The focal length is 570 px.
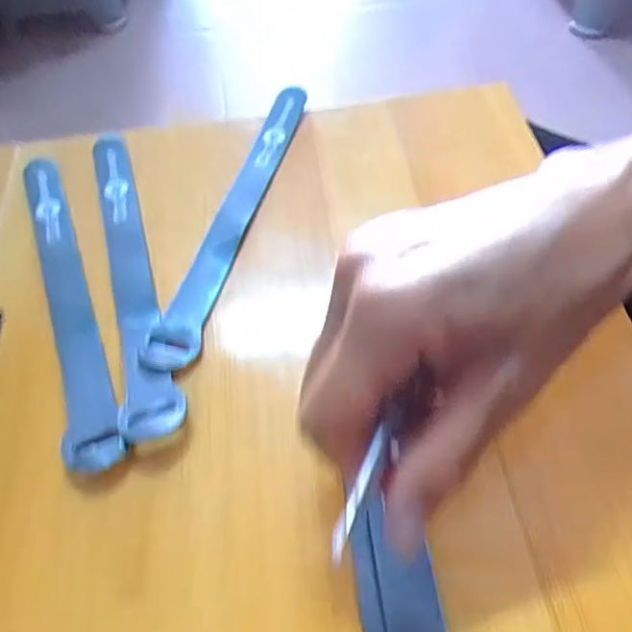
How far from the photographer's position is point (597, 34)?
1.143m

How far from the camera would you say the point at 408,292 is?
6.25 inches

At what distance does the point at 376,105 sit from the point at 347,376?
0.745 feet

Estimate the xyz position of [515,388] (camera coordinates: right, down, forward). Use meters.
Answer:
(0.057, 0.021, 0.164)

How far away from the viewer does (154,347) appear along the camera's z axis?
25.0cm

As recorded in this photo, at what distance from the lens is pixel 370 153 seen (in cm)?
35.4

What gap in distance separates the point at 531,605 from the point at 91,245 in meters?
0.252

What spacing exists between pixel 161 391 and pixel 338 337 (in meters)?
0.100

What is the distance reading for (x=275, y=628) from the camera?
0.193 meters

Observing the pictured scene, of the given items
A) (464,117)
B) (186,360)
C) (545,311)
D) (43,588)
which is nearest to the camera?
(545,311)

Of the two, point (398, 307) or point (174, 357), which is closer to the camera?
point (398, 307)

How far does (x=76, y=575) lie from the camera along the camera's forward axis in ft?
0.667

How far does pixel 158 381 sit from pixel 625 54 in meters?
1.302

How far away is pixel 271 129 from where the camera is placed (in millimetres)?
333

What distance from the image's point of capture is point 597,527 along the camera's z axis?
0.208 m

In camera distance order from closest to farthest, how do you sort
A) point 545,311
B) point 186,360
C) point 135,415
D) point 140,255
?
point 545,311 < point 135,415 < point 186,360 < point 140,255

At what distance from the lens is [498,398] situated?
0.538 feet

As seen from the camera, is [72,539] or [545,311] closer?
[545,311]

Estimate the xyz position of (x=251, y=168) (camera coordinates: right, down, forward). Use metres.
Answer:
(-0.036, -0.082, 0.315)

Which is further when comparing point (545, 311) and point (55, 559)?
point (55, 559)

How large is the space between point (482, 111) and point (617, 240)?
0.207 metres

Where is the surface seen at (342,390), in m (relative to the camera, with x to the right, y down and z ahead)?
(0.008, 0.022, 0.165)
